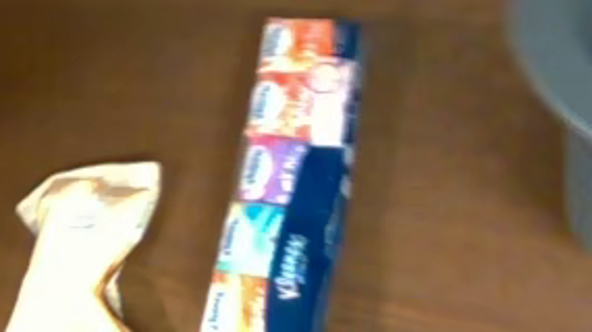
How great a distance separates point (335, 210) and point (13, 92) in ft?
1.215

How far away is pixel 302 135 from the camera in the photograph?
20.03 inches

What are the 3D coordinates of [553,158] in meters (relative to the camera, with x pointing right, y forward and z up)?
(0.178, 0.520, 0.006)

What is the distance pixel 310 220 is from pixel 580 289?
177 mm

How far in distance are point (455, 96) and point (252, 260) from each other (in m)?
0.210

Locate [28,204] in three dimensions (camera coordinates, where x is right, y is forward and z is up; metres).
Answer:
(-0.245, 0.588, -0.036)

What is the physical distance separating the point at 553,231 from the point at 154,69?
0.358 meters

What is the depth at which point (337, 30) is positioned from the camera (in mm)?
536

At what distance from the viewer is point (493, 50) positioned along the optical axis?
564 mm

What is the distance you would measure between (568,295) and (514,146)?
111 mm

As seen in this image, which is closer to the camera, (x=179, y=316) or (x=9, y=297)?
(x=179, y=316)

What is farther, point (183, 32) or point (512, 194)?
point (183, 32)

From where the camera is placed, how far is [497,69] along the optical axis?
55.6 centimetres

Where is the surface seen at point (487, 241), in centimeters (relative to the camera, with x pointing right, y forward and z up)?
(12.9, 50.5, -5.2)

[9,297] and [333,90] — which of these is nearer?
[333,90]

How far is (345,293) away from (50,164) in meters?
0.297

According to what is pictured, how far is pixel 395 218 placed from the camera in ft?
1.721

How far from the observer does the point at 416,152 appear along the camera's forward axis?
54.2 cm

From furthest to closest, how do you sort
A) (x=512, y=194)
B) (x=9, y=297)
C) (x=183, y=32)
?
1. (x=183, y=32)
2. (x=9, y=297)
3. (x=512, y=194)

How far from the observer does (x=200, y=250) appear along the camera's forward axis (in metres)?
0.545

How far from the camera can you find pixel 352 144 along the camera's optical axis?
555mm

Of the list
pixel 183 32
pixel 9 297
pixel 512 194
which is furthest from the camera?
pixel 183 32

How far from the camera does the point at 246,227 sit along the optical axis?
0.485 m
